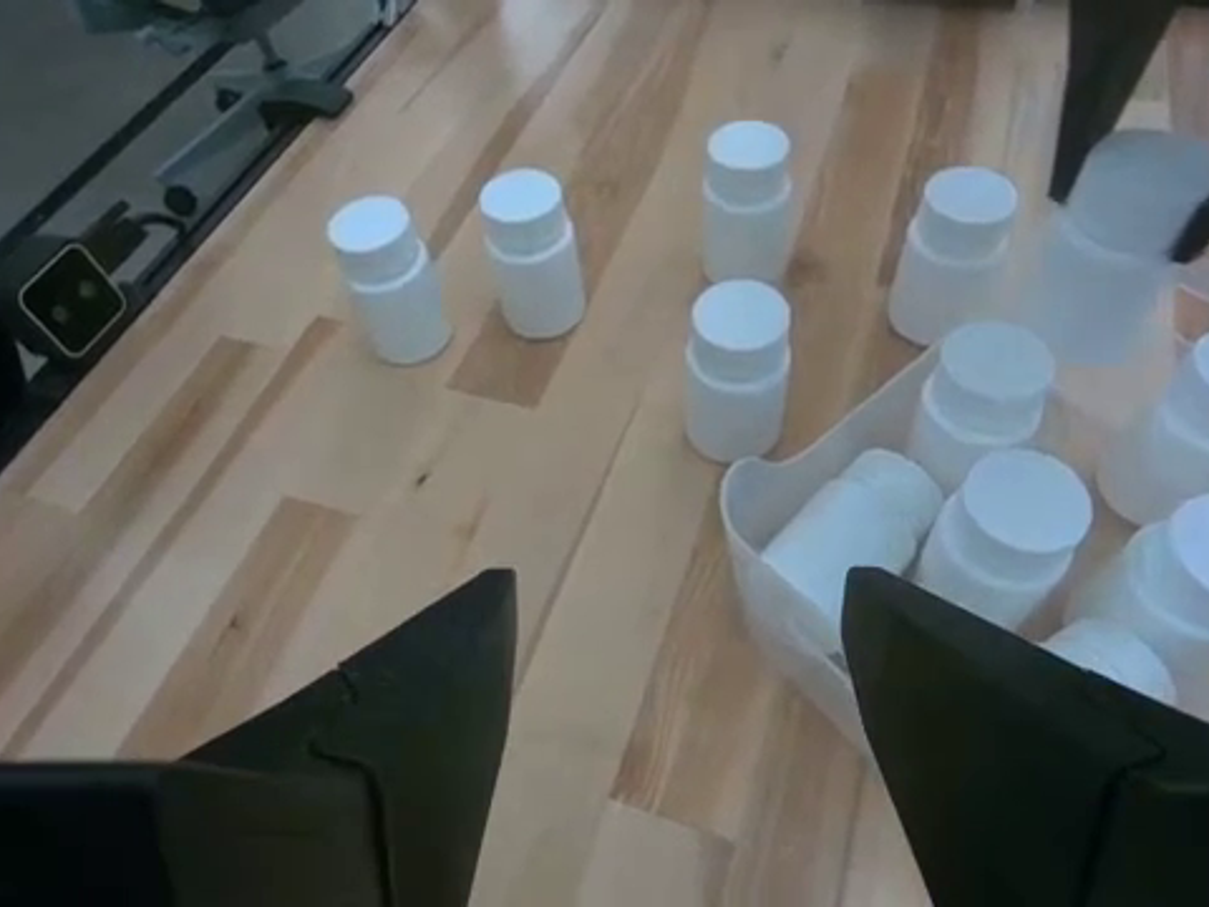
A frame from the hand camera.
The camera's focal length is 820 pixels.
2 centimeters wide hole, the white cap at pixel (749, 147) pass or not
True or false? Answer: False.
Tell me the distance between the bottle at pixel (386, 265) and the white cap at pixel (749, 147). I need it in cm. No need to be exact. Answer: 16 centimeters.
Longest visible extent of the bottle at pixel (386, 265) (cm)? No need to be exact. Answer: 8 centimeters.
